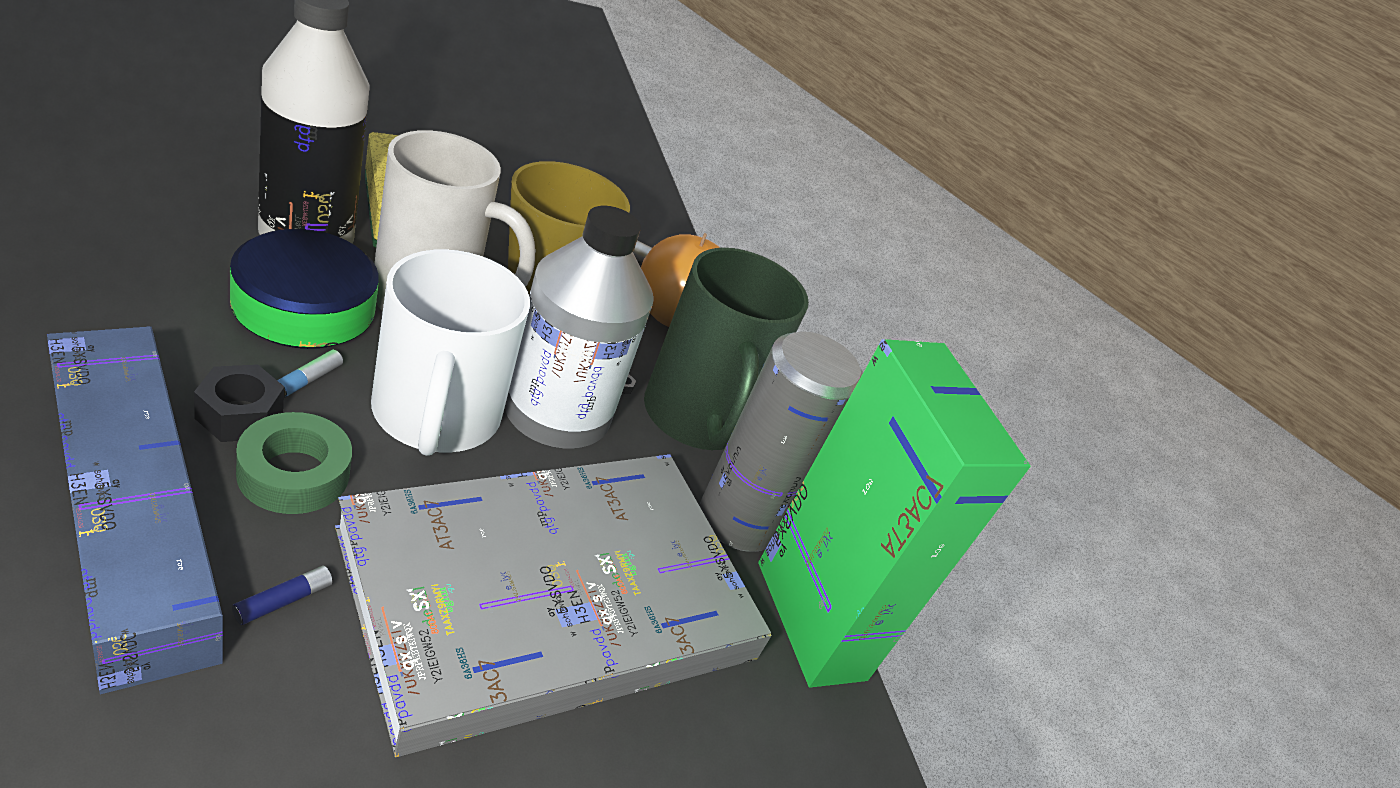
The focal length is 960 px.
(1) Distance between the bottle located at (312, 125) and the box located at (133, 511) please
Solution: 27 cm
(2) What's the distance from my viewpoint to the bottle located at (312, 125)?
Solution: 59 cm
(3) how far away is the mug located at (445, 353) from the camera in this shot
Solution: 50 cm
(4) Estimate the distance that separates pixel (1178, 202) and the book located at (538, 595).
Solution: 241 cm
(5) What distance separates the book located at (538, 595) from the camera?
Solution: 48 cm
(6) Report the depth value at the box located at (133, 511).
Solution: 42 cm
